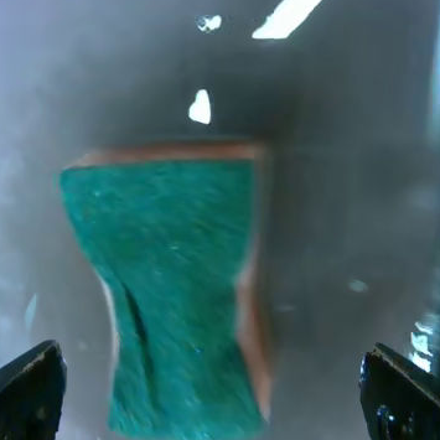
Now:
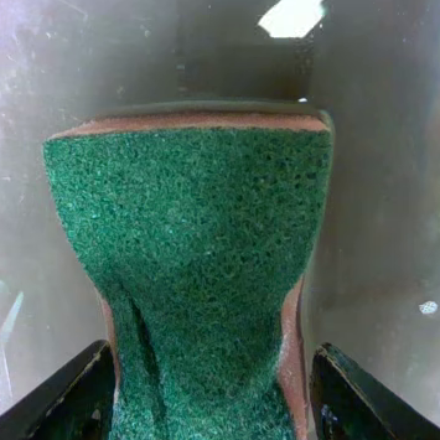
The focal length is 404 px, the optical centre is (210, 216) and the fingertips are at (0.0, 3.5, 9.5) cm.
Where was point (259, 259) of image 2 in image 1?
[212, 251]
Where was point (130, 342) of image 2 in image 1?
[124, 314]
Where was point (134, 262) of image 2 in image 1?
[123, 256]
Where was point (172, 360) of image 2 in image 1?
[155, 326]
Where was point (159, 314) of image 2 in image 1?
[143, 293]
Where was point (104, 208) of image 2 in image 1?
[101, 219]
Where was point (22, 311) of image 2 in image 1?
[43, 297]
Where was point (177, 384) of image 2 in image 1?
[160, 344]
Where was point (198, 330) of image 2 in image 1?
[171, 304]
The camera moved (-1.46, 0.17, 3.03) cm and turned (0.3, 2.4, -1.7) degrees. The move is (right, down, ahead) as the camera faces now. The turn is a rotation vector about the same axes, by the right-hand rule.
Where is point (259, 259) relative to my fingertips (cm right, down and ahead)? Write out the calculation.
Same point in image 1: (212, 251)
Lens distortion: small
Corrected for the turn = (212, 251) rotated by (-0.3, -2.4, 1.7) degrees = (194, 253)
Disparity in x = 194 - 259 = -65 px
Pixels from centre = 194 - 210 = -16 px
Depth = (focal length * move right - pixels from centre * move ahead) / disparity = (404 * (-1.46) - (-16) * 3.03) / (-65) = (-589.84 - (-48.48)) / (-65) = -541.36 / (-65) = 8.3 cm
Right of the camera = (x - centre x) * depth / focal length = (259 - 210) * 8.3 / 404 = 1.0 cm
Down from the camera = (y - centre y) * depth / focal length = (259 - 216) * 8.3 / 404 = 0.9 cm
From the fingertips = (right, down, depth) - fingertips = (1.0, 0.9, 8.3) - (0.0, 3.5, 9.5) = (1.0, -2.6, -1.2) cm
If I closed now, would that point be between the fingertips? no
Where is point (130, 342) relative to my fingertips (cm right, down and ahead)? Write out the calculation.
Same point in image 1: (124, 314)
Lens distortion: small
Corrected for the turn = (124, 314) rotated by (-0.3, -2.4, 1.7) degrees = (103, 314)
Disparity in y = 314 - 342 = -28 px
Pixels from centre = 314 - 216 = 98 px
Depth = (focal length * move down - pixels from centre * move ahead) / disparity = (404 * 0.17 - 98 * 3.03) / (-28) = (68.68 - 296.94) / (-28) = -228.26 / (-28) = 8.2 cm
Right of the camera = (x - centre x) * depth / focal length = (130 - 210) * 8.2 / 404 = -1.6 cm
Down from the camera = (y - centre y) * depth / focal length = (342 - 216) * 8.2 / 404 = 2.6 cm
From the fingertips = (right, down, depth) - fingertips = (-1.6, 2.6, 8.2) - (0.0, 3.5, 9.5) = (-1.6, -0.9, -1.3) cm
If I closed now, would that point be between the fingertips? maybe
